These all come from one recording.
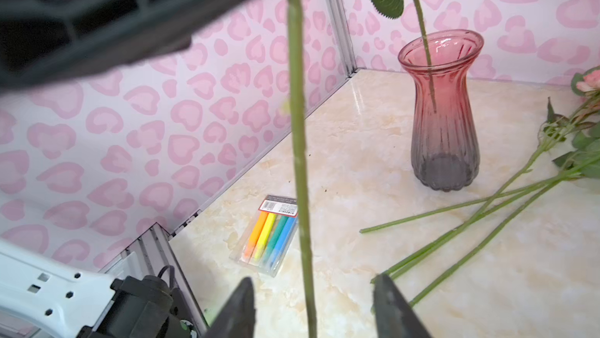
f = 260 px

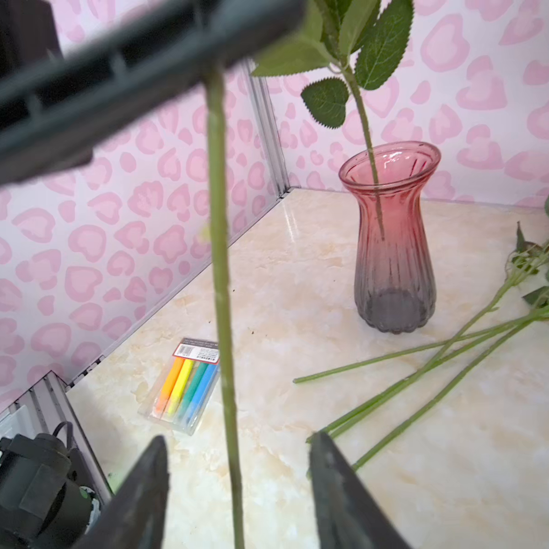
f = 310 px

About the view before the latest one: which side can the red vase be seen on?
right
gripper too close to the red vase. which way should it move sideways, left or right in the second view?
left
